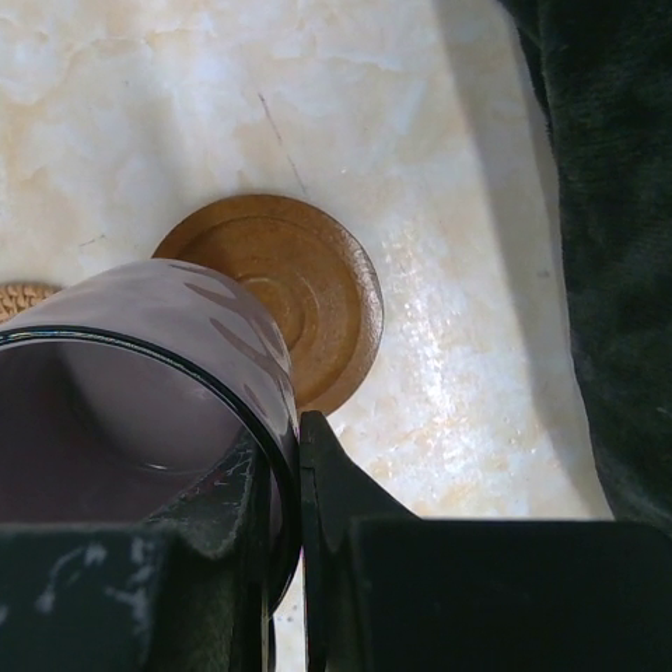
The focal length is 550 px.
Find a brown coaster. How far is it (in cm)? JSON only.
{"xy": [279, 245], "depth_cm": 24.0}
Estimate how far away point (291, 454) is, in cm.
10.7
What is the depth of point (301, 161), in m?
0.24
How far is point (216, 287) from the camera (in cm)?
16.9
